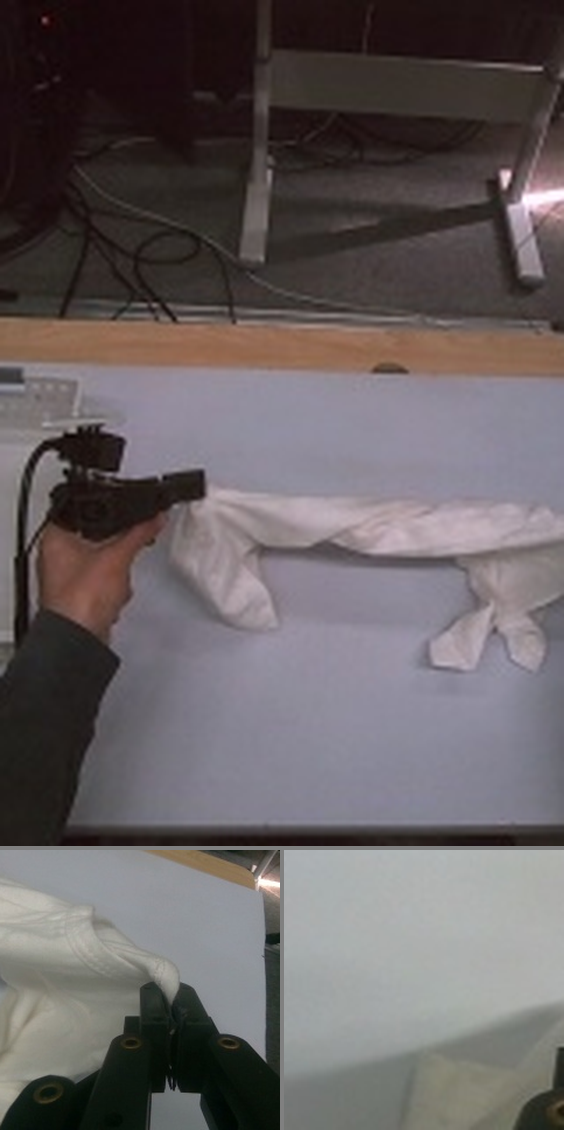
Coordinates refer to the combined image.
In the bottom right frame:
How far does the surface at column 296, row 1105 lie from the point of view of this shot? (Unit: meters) That's 0.196 meters.
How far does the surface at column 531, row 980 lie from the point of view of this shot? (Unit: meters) That's 0.250 meters.
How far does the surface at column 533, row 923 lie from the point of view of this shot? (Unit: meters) That's 0.267 meters.
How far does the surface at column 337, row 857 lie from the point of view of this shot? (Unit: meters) That's 0.249 meters.
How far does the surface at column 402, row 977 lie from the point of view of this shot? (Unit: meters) That's 0.231 meters.
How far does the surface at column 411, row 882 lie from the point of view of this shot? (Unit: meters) That's 0.256 meters.
